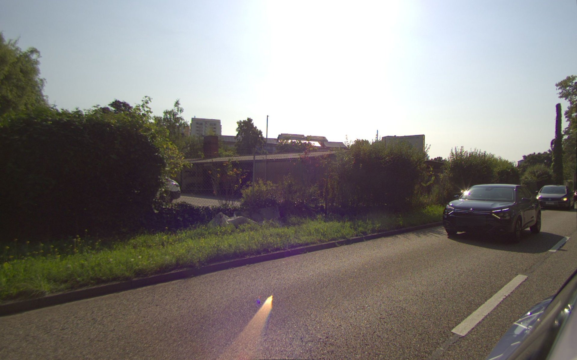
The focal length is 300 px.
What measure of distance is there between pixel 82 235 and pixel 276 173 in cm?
1478

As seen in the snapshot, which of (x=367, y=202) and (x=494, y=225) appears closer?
(x=494, y=225)

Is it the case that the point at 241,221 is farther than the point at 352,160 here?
No

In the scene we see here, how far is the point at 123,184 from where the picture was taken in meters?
6.81

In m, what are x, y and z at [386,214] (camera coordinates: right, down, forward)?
(4.01, 1.41, 11.71)

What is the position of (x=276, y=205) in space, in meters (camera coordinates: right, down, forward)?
(-0.27, 0.87, 9.24)

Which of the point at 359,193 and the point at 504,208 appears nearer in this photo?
the point at 504,208

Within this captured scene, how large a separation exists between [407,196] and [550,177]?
27916 mm

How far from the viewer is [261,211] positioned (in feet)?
29.4

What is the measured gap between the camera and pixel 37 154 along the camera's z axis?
5.67m

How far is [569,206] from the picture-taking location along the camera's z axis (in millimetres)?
18876

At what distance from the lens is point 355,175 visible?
1158 centimetres

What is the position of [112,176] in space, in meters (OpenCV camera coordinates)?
(-3.83, 0.00, 6.62)

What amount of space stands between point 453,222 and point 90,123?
9441 millimetres

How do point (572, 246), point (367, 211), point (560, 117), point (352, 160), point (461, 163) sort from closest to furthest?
point (572, 246)
point (352, 160)
point (367, 211)
point (461, 163)
point (560, 117)

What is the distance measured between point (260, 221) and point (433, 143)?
963 cm

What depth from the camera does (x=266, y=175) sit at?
2098 cm

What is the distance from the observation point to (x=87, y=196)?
20.5 ft

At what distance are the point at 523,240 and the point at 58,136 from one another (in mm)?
11257

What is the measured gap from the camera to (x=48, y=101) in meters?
20.9

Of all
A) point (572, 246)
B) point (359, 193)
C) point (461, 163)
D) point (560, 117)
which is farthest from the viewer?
point (560, 117)

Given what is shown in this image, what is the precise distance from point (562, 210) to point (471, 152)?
7086mm

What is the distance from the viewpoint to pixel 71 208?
21.0 ft
